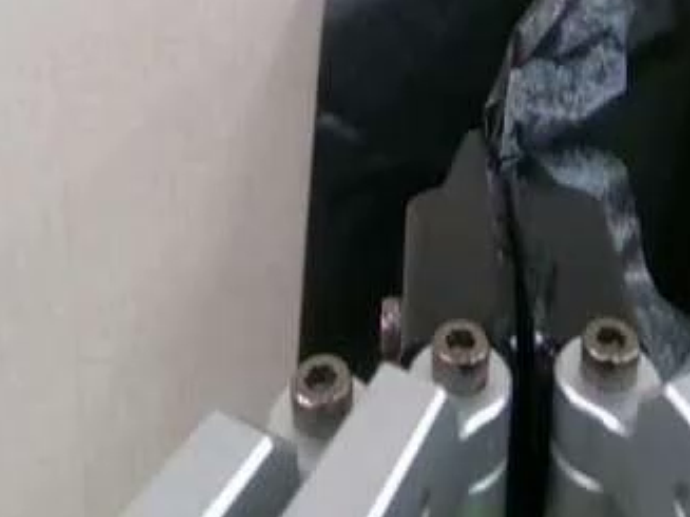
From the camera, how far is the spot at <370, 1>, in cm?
20.8 cm
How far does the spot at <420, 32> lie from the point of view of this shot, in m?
0.208 m
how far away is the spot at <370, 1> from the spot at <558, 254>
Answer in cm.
12.0 cm
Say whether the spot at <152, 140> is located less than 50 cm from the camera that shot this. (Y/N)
Y
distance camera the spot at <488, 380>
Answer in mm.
92 mm
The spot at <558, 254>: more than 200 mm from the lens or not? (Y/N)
N
